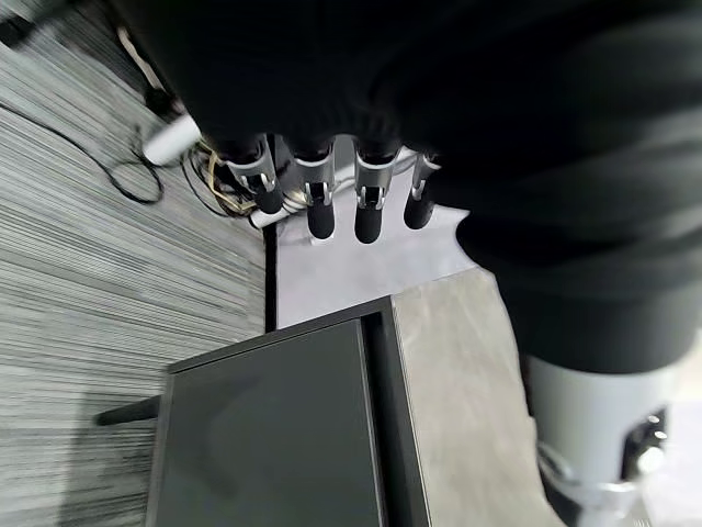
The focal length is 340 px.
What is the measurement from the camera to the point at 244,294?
3.347ft

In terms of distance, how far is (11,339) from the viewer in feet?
1.778

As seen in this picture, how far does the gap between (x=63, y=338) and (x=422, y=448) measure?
0.656 meters

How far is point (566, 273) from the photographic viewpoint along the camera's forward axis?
5.6 centimetres

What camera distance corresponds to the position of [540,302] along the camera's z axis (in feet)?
0.209

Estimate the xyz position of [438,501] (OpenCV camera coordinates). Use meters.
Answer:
(0.073, 0.192, 0.299)

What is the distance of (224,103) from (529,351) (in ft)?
0.267

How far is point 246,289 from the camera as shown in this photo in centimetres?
103.5

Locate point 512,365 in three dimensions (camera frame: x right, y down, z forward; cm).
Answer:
(14.4, 7.4, 31.0)

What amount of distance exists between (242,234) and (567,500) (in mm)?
1094

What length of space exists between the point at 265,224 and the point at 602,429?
3.697 feet

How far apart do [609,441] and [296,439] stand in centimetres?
35.9

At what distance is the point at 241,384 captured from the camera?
45.1 centimetres

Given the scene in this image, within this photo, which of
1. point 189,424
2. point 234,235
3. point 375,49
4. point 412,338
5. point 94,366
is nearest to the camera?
point 375,49

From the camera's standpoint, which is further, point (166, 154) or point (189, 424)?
point (166, 154)

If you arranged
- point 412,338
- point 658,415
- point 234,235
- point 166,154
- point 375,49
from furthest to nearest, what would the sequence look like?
point 234,235, point 166,154, point 412,338, point 658,415, point 375,49

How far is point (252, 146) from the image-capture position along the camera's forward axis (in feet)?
0.321

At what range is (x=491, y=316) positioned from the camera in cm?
33.3

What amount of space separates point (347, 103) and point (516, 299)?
50 millimetres

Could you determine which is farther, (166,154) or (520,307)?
(166,154)

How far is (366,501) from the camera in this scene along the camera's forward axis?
0.326 meters

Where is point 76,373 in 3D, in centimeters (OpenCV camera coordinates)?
(-50.0, 16.1, 61.0)

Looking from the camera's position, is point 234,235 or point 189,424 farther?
point 234,235
